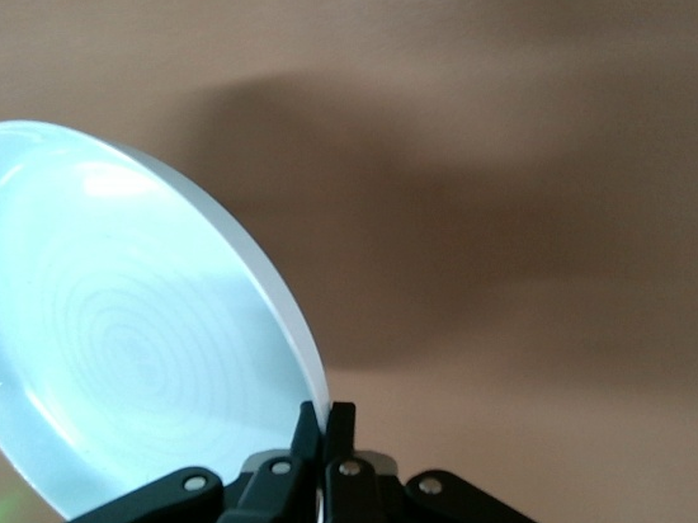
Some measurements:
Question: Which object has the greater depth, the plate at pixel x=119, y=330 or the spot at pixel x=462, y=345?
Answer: The spot at pixel x=462, y=345

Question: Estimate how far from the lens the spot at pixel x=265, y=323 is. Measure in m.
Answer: 0.160 meters

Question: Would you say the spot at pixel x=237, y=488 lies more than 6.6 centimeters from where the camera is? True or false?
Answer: True

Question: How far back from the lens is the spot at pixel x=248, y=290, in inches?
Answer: 6.2 inches

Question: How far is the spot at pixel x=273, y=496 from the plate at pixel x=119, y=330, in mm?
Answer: 110 millimeters

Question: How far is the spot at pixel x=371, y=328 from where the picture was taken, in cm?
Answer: 31.2 centimeters

